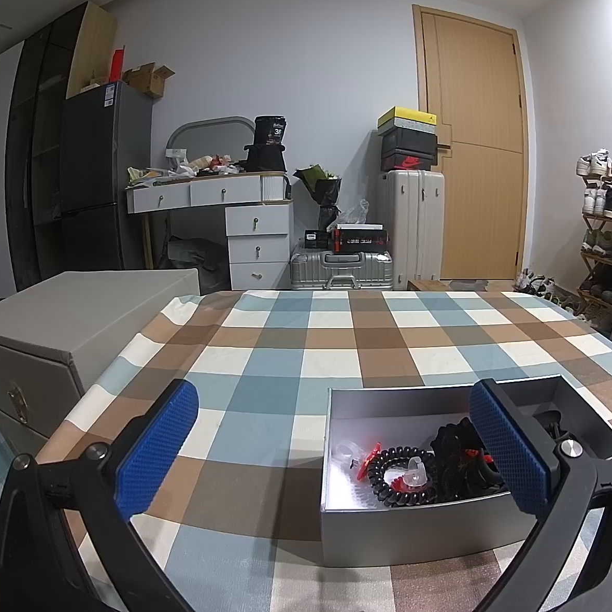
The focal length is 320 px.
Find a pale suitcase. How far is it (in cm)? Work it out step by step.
Pixel: (411, 196)
Edges: (410, 170), (410, 280)
Apparent span = 280 - 170 = 110 px
Physical span ≈ 58.0 cm
Distance from the camera = focal length · physical span / apparent span = 320 · 58.0 / 110 = 168.7 cm
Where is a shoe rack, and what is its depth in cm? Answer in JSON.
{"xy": [590, 257], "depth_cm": 125.4}
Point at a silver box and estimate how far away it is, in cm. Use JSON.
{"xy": [363, 533], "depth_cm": 11.4}
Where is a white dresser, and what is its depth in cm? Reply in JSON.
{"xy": [259, 208], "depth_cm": 158.6}
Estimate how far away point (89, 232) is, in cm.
150.8
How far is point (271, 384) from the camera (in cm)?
31.2
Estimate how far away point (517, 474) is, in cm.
6.6
